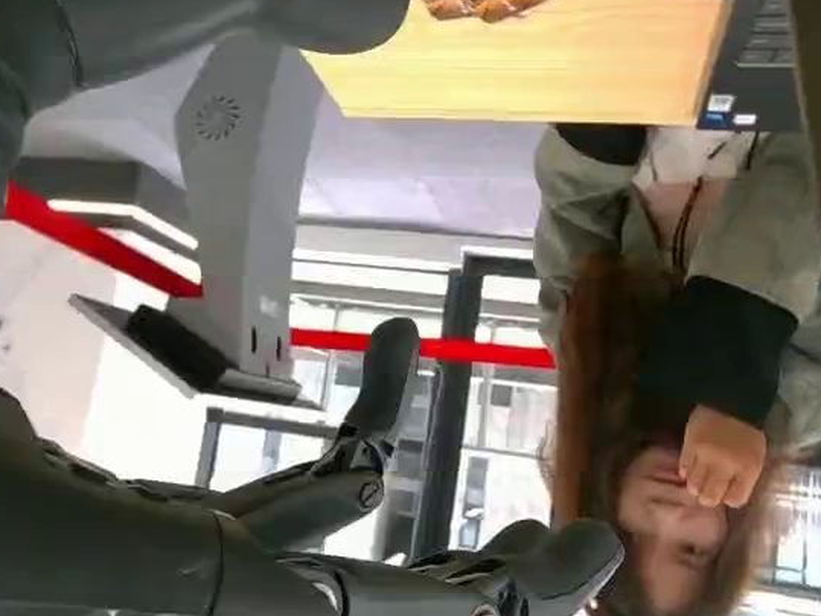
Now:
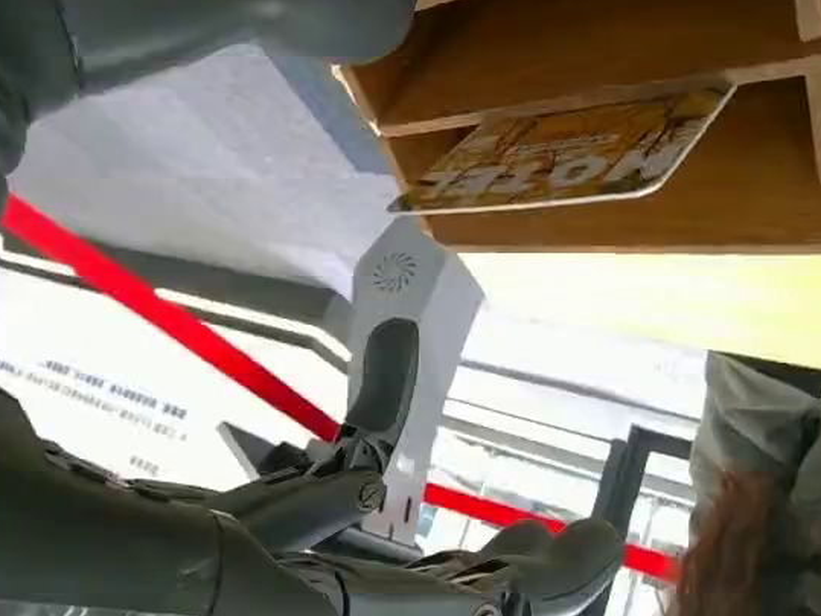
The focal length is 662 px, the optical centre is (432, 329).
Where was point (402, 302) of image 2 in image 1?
[233, 147]
